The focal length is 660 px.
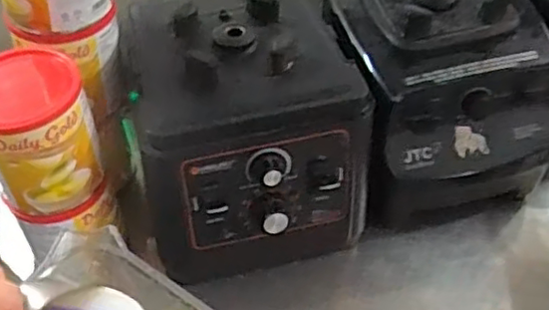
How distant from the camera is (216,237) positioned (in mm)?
598

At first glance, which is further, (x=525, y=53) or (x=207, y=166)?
(x=525, y=53)

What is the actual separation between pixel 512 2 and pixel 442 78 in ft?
0.365

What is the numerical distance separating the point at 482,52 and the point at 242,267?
0.999 ft

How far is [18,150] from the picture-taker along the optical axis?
512 millimetres

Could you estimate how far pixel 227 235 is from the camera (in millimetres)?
601

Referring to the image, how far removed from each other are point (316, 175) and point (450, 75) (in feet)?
0.485

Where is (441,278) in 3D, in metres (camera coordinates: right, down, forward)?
(0.164, 0.122, 0.662)

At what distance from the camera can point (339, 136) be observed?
0.581m

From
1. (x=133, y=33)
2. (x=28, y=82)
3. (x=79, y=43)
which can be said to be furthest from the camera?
(x=133, y=33)

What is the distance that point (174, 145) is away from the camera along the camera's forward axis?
1.780 feet

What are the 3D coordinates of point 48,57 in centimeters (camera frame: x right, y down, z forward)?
(-19.0, -8.2, 54.5)

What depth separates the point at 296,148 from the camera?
584 millimetres

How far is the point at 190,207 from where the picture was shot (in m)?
0.572

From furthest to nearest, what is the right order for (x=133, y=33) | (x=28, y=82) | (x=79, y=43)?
(x=133, y=33) > (x=79, y=43) > (x=28, y=82)

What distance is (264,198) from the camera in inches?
23.14

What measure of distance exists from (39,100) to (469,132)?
0.390 meters

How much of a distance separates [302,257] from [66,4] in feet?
1.111

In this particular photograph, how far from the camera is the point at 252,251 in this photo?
25.77 inches

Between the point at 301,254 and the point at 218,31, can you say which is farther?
the point at 301,254

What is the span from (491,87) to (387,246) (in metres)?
0.192

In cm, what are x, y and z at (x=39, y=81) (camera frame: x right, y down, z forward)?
(-19.3, -6.1, 53.0)

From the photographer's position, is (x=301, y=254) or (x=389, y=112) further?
(x=301, y=254)
